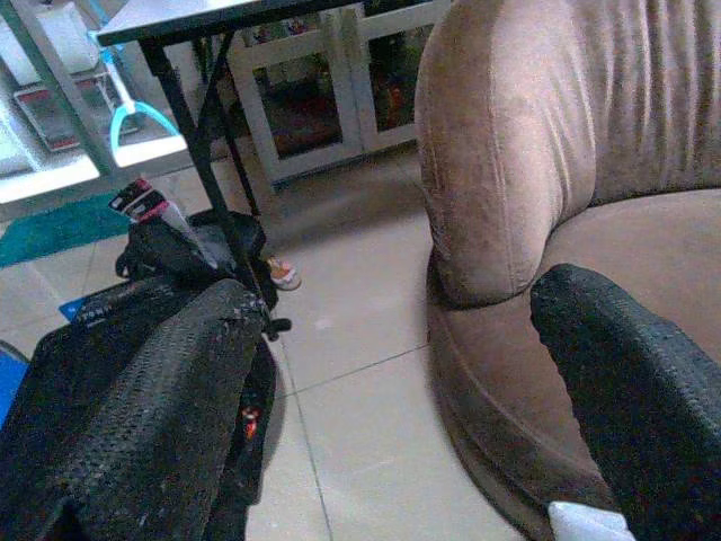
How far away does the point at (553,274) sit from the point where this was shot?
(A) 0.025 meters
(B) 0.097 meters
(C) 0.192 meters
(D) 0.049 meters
B

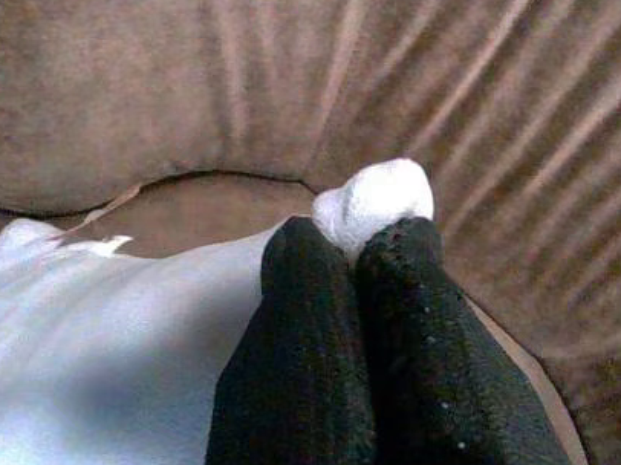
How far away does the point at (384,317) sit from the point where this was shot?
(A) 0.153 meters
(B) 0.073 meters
B

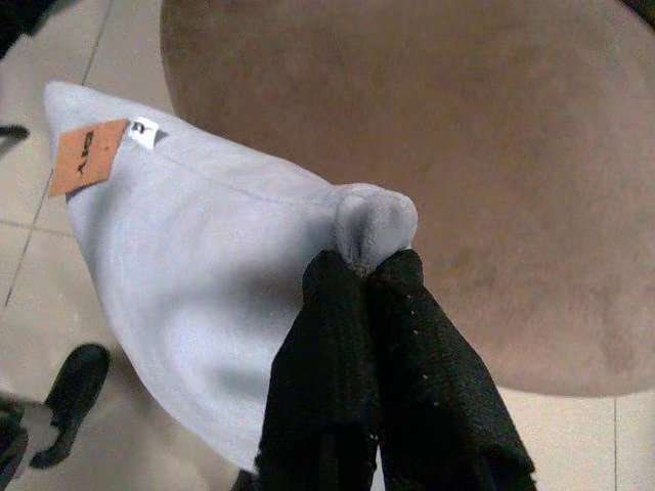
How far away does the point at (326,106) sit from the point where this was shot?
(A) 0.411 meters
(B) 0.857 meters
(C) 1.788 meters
A

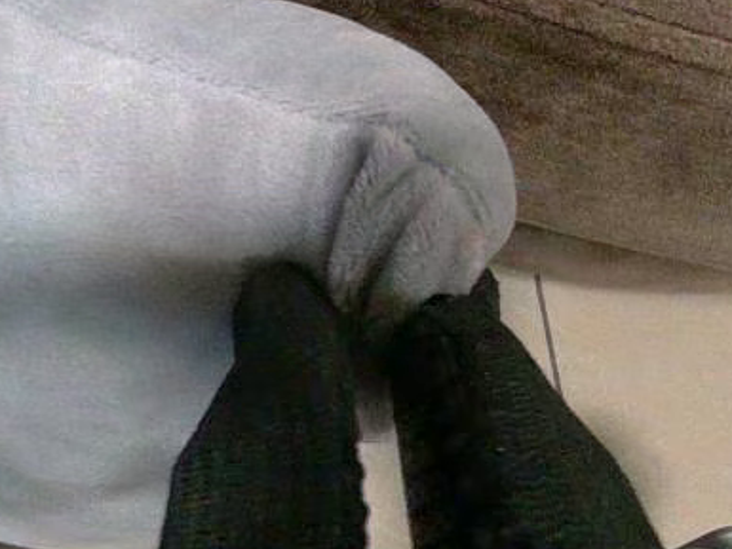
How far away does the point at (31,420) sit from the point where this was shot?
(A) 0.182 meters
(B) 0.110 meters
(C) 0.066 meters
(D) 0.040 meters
B

